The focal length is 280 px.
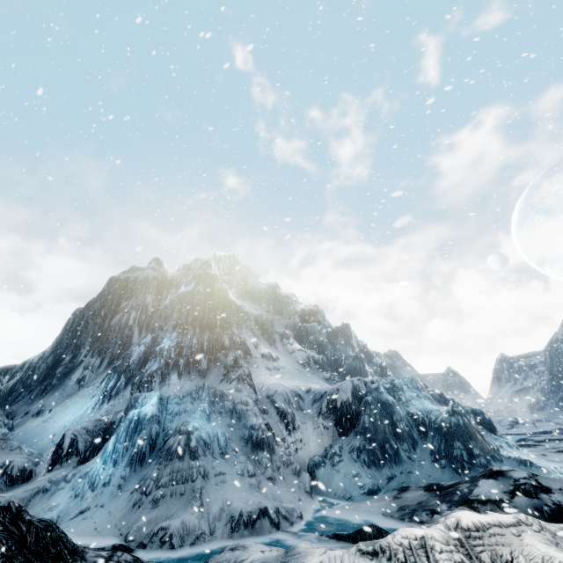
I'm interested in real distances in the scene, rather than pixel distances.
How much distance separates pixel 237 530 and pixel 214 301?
21.3 meters

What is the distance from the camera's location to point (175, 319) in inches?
1000

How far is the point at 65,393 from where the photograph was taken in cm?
2548

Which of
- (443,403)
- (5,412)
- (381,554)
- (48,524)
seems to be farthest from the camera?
(5,412)

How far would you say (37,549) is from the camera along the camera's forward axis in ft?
13.6

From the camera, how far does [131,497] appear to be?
9336 mm

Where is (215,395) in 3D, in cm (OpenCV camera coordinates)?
(-320, 556, 1373)

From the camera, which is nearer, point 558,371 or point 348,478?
point 348,478

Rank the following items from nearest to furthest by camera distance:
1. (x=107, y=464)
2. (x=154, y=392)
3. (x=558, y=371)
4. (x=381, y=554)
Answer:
(x=381, y=554)
(x=107, y=464)
(x=154, y=392)
(x=558, y=371)

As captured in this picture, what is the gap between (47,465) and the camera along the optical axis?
13375 mm

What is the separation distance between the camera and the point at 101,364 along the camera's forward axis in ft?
92.9

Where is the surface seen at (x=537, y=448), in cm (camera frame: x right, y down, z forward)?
(1907, 1240, 2094)

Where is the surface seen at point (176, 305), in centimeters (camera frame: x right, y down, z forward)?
(-987, 227, 2642)

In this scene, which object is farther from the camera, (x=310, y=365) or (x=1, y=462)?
(x=310, y=365)

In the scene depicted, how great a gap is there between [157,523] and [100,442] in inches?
249

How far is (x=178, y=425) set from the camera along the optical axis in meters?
12.0

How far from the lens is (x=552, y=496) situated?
7.77 m

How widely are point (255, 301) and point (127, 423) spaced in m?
31.6

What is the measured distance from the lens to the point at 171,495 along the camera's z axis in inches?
352

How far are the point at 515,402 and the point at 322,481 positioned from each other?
96526 mm

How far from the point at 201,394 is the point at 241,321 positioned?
57.5ft

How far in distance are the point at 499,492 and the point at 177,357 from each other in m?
20.5

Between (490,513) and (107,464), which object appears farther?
(107,464)
